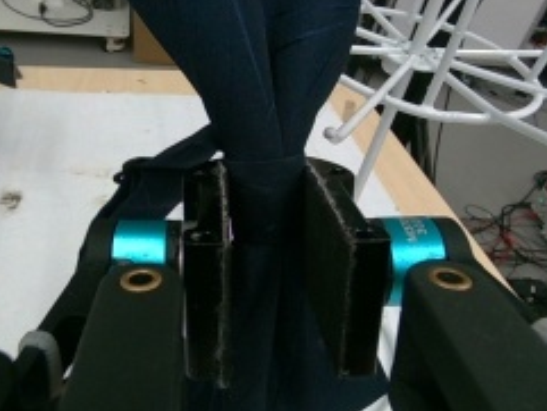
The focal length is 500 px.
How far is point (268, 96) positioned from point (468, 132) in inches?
88.11

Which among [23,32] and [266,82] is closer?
[266,82]

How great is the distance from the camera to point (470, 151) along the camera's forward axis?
203.2 cm

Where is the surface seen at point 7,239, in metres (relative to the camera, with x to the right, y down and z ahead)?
(-0.198, 0.026, 0.348)

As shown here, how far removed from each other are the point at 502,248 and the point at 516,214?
0.190 meters

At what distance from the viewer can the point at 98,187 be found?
1.347ft

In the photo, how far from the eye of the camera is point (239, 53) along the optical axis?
7.5 centimetres

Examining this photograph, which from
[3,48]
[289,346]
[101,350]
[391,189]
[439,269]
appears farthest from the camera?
[391,189]

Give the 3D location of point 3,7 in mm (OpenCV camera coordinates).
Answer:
(-1129, -828, 1905)

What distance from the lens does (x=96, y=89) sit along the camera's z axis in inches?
21.93

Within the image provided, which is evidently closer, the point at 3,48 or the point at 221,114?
the point at 221,114

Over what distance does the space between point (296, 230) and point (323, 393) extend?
0.118ft

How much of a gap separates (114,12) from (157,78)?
1747 mm

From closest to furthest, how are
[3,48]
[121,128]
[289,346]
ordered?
[289,346]
[3,48]
[121,128]

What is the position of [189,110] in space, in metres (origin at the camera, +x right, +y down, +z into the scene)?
(-0.093, -0.105, 0.530)

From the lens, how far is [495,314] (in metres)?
0.065

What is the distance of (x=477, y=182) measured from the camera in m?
1.868

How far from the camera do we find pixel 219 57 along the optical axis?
0.075 m

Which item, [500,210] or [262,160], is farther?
[500,210]

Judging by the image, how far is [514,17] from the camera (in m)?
2.323

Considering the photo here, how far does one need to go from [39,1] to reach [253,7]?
2.343 metres

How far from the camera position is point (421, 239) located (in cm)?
8.3

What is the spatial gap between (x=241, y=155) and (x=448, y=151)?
2.044 m
